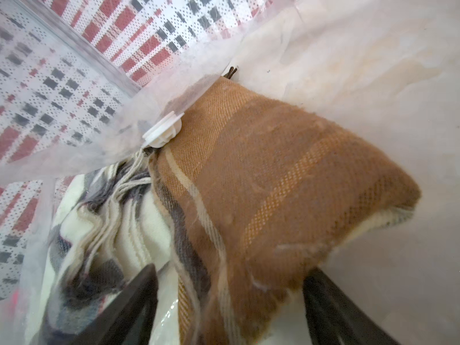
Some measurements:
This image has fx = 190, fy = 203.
The lateral shift required before the jaws line up with the round white valve cap is 2.5in to the left.
The gripper's remaining advance to be level with the brown woven scarf is 1.1in.
To bring the tool in line with the brown woven scarf, nudge it right.
In the pointing direction, the distance still to close between the jaws and the round white valve cap is 4.7in.
In my own camera frame, to point at the brown woven scarf I have to go up.
